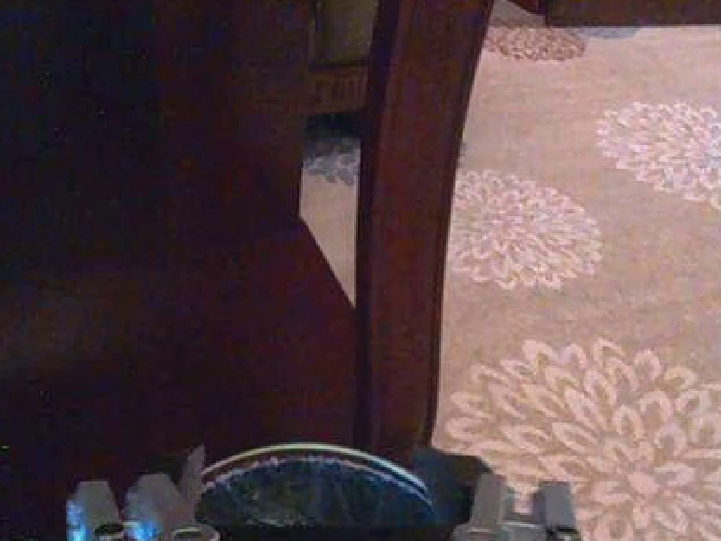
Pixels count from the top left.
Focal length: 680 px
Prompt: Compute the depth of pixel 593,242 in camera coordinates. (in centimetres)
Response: The depth is 109.7 centimetres.

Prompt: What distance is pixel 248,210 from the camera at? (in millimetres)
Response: It's about 878 millimetres away.

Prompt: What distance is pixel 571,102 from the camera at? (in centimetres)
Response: Close to 151.6 centimetres.

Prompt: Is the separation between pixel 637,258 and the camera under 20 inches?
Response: No

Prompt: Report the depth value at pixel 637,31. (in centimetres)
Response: Close to 190.3 centimetres.

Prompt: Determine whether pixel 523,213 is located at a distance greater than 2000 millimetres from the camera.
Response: No

